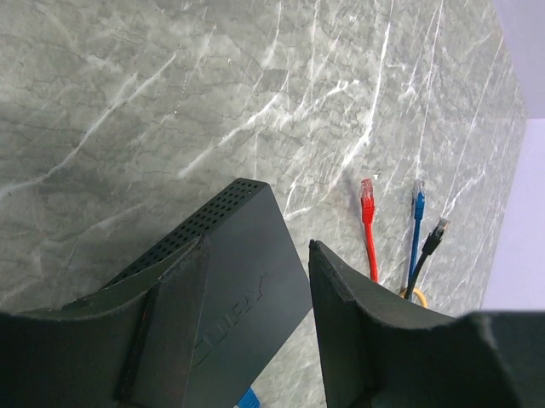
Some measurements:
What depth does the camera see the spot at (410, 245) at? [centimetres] 38.7 cm
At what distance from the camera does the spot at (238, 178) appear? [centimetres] 18.8 cm
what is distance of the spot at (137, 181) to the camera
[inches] 6.0 in
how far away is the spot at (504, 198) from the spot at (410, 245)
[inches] 18.2 in
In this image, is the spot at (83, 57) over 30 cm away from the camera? No
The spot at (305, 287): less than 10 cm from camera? No
